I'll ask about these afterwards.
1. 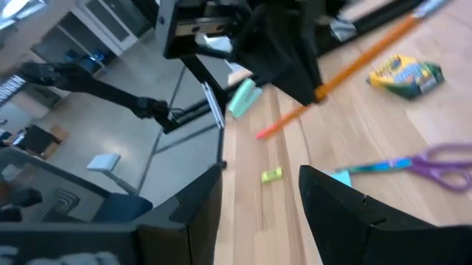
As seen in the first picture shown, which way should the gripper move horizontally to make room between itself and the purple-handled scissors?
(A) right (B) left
B
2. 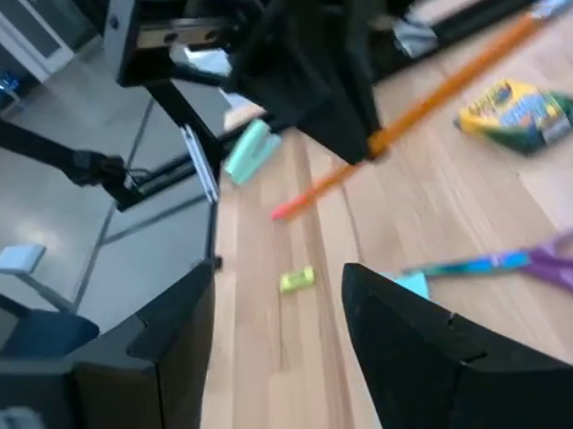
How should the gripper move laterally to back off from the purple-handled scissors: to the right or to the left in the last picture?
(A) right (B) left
B
